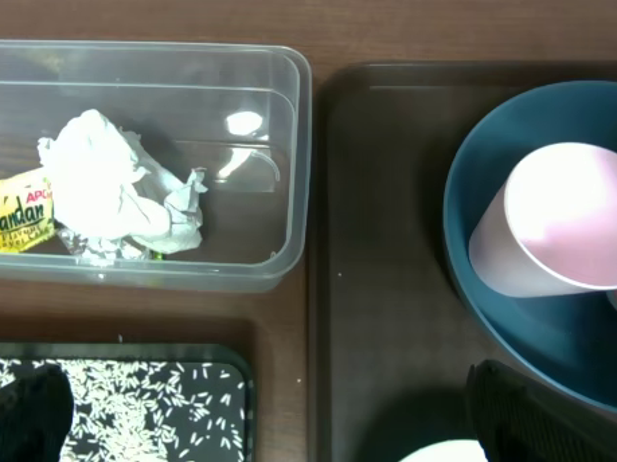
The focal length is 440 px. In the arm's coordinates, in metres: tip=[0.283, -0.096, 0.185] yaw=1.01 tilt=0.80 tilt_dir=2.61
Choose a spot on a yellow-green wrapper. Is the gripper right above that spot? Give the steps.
Yellow-green wrapper: at (3, 208)
Where the gripper would land: (272, 386)
Error right in the picture ≈ -0.191 m
Error up in the picture ≈ 0.118 m
Picture right, in the arm's axes = (cos(yaw), sin(yaw)) = (cos(1.01), sin(1.01)) = (0.532, 0.847)
Picture up, in the arm's axes = (-sin(yaw), cos(yaw)) = (-0.847, 0.532)
Move = error right * picture right + error up * picture up = -0.191 * (0.532, 0.847) + 0.118 * (-0.847, 0.532) = (-0.202, -0.099) m
New position = tip + move = (0.283, -0.096) + (-0.202, -0.099) = (0.081, -0.195) m
Length of the move = sqrt((-0.202)^2 + (-0.099)^2) = 0.225 m
Lined up (within 0.02 m)? 0.225 >= 0.02, so no
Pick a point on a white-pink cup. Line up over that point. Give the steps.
White-pink cup: at (571, 237)
Where the gripper would land: (272, 386)
Error right in the picture ≈ 0.166 m
Error up in the picture ≈ 0.078 m
Picture right, in the arm's axes = (cos(yaw), sin(yaw)) = (cos(1.01), sin(1.01)) = (0.532, 0.847)
Picture up, in the arm's axes = (-sin(yaw), cos(yaw)) = (-0.847, 0.532)
Move = error right * picture right + error up * picture up = 0.166 * (0.532, 0.847) + 0.078 * (-0.847, 0.532) = (0.022, 0.182) m
New position = tip + move = (0.283, -0.096) + (0.022, 0.182) = (0.305, 0.086) m
Length of the move = sqrt(0.022^2 + 0.182^2) = 0.183 m
Lined up already (within 0.02 m)? 0.183 >= 0.02, so no
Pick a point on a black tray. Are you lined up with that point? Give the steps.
Black tray: at (398, 339)
Where the gripper would land: (272, 386)
Error right in the picture ≈ 0.081 m
Error up in the picture ≈ 0.029 m
Picture right, in the arm's axes = (cos(yaw), sin(yaw)) = (cos(1.01), sin(1.01)) = (0.532, 0.847)
Picture up, in the arm's axes = (-sin(yaw), cos(yaw)) = (-0.847, 0.532)
Move = error right * picture right + error up * picture up = 0.081 * (0.532, 0.847) + 0.029 * (-0.847, 0.532) = (0.019, 0.084) m
New position = tip + move = (0.283, -0.096) + (0.019, 0.084) = (0.302, -0.012) m
Length of the move = sqrt(0.019^2 + 0.084^2) = 0.086 m
Lined up (within 0.02 m)? 0.086 >= 0.02, so no
